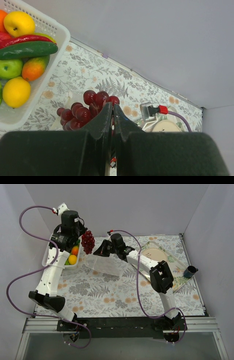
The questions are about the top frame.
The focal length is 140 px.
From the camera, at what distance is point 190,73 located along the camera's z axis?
2.061ft

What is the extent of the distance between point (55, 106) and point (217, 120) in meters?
0.864

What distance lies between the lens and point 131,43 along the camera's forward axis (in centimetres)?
56.5

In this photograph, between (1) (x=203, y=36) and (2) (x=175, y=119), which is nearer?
(1) (x=203, y=36)

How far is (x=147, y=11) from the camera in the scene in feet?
1.405

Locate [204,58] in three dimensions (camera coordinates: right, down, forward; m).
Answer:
(0.338, -0.116, 0.534)

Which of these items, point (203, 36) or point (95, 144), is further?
point (203, 36)

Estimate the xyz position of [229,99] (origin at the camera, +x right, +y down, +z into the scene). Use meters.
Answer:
(0.598, 0.053, 0.735)

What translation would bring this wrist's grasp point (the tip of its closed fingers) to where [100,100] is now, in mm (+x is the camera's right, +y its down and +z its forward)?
(-18, -2, 51)

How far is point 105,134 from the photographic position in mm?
73

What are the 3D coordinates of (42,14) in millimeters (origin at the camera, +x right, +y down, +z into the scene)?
(-226, -236, 447)

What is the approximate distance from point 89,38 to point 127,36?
0.531 ft

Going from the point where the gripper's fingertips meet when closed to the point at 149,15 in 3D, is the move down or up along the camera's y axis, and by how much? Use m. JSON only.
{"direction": "up", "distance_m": 0.244}

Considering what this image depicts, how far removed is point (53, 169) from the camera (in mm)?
29

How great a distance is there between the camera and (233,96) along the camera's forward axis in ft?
2.301

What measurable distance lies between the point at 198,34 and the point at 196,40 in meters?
0.023

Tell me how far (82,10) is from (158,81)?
19.11 inches

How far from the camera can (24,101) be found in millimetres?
405

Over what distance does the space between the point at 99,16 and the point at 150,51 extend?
238mm

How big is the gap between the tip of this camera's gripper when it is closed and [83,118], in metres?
0.057

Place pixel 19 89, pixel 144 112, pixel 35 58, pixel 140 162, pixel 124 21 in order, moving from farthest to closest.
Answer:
pixel 124 21
pixel 35 58
pixel 19 89
pixel 144 112
pixel 140 162

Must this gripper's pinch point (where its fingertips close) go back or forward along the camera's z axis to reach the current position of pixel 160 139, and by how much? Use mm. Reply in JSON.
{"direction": "back", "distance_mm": 117}

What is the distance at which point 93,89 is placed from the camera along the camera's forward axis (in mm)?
577

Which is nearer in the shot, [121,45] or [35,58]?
[35,58]

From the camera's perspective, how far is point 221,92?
2.289 ft

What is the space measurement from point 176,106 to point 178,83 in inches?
5.09

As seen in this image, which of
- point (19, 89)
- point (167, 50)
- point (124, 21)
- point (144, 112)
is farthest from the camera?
point (167, 50)
